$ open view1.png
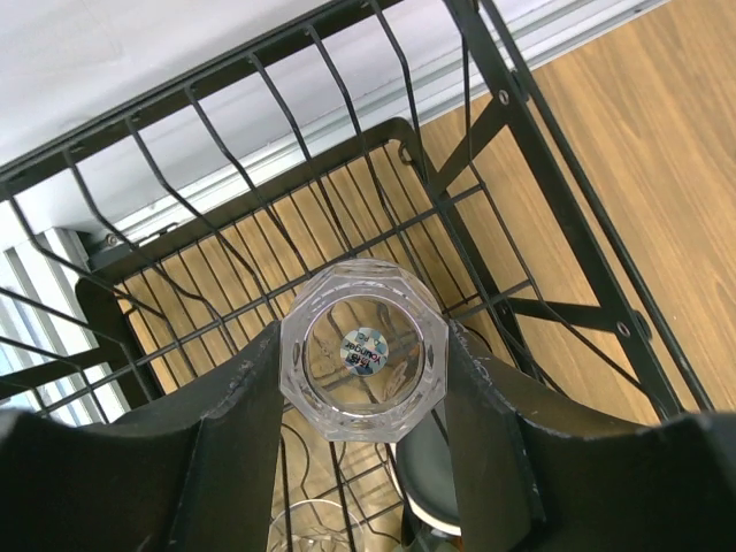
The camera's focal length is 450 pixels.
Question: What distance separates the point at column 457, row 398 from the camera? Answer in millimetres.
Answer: approx. 128 mm

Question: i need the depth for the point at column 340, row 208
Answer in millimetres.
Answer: approx. 386 mm

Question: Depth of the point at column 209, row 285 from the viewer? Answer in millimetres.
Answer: approx. 386 mm

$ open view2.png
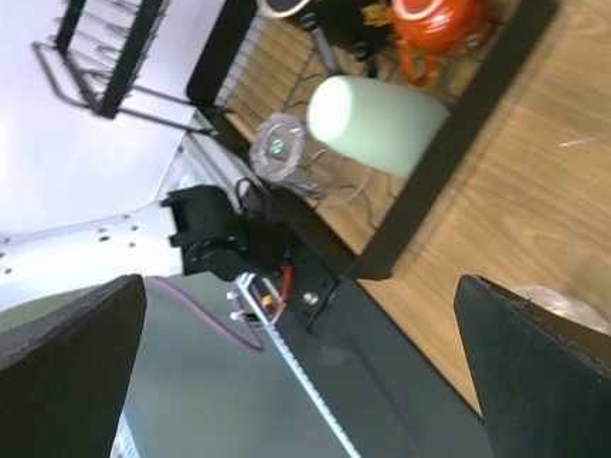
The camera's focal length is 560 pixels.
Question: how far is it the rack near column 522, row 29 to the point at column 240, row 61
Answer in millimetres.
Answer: approx. 431 mm

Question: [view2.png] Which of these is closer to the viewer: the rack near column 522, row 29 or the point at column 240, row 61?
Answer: the rack near column 522, row 29

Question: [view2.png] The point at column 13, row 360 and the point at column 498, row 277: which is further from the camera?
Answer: the point at column 498, row 277

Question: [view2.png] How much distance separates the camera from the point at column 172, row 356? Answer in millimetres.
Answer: approx. 821 mm

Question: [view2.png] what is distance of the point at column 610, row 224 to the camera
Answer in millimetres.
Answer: approx. 399 mm

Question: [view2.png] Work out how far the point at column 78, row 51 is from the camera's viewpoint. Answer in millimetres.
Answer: approx. 689 mm

